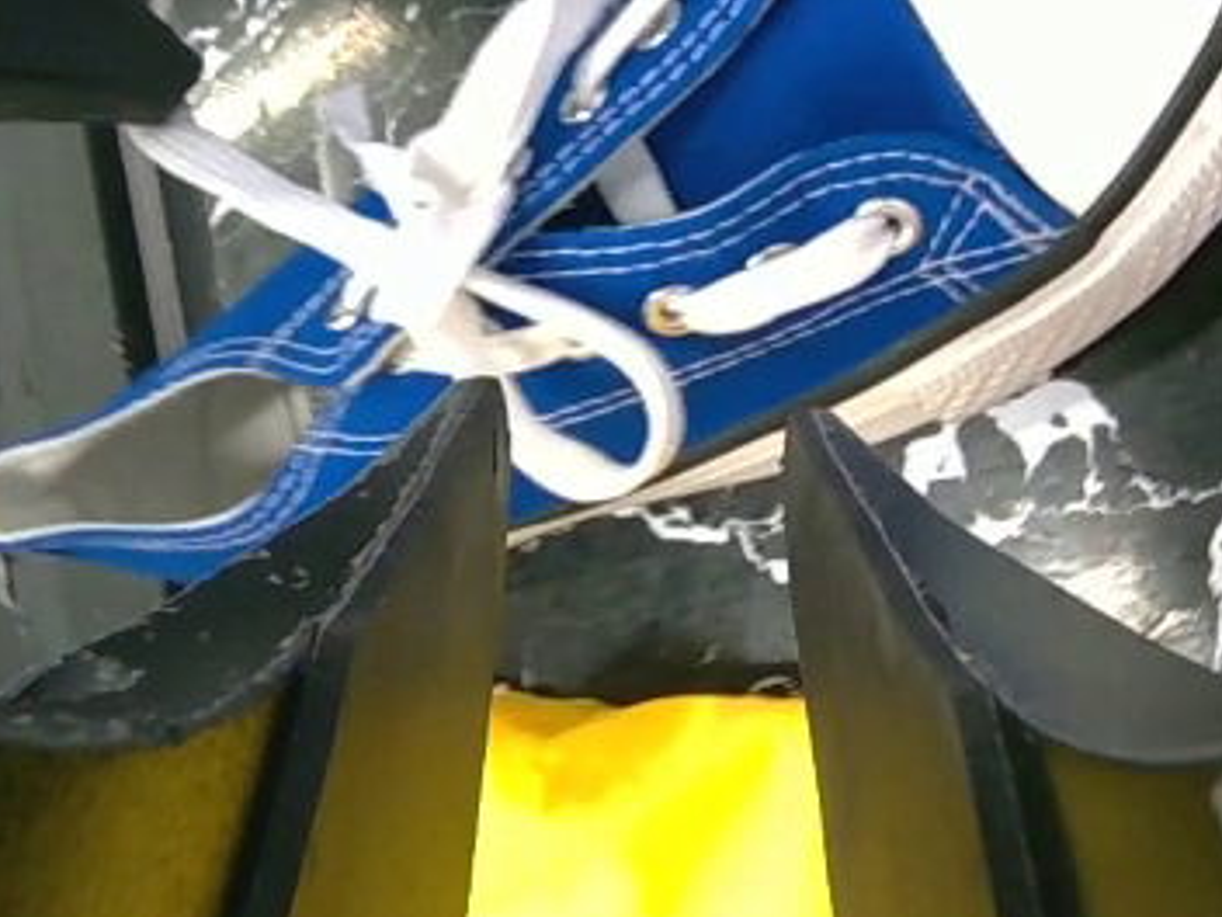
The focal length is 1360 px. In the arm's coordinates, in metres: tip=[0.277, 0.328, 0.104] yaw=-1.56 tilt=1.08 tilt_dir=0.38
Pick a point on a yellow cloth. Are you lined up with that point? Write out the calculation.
Yellow cloth: pixel (650, 915)
Spot straight below the gripper: (920, 422)
Gap right in the picture ≈ -0.046 m
Gap up in the picture ≈ -0.082 m
Picture right, in the arm's axes = (cos(yaw), sin(yaw)) = (cos(-1.56), sin(-1.56)) = (0.011, -1.000)
Picture up, in the arm's axes = (-sin(yaw), cos(yaw)) = (1.000, 0.011)
Move = gap right × picture right + gap up × picture up = -0.046 × (0.011, -1.000) + (-0.082) × (1.000, 0.011) = (-0.083, 0.045) m
Target = tip + move = (0.277, 0.328) + (-0.083, 0.045) = (0.194, 0.373) m
Distance to move = √((-0.083)² + 0.045²) = 0.094 m
Lined up (within 0.02 m)? 0.094 ≥ 0.02, so no
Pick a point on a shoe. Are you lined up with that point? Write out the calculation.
Shoe: pixel (866, 126)
Spot straight below the gripper: (920, 422)
Gap right in the picture ≈ 0.004 m
Gap up in the picture ≈ 0.042 m
Picture right, in the arm's axes = (cos(yaw), sin(yaw)) = (cos(-1.56), sin(-1.56)) = (0.011, -1.000)
Picture up, in the arm's axes = (-sin(yaw), cos(yaw)) = (1.000, 0.011)
Move = gap right × picture right + gap up × picture up = 0.004 × (0.011, -1.000) + 0.042 × (1.000, 0.011) = (0.042, -0.004) m
Target = tip + move = (0.277, 0.328) + (0.042, -0.004) = (0.319, 0.324) m
Distance to move = √(0.042² + (-0.004)²) = 0.042 m
Lined up (within 0.02 m)? 0.042 ≥ 0.02, so no
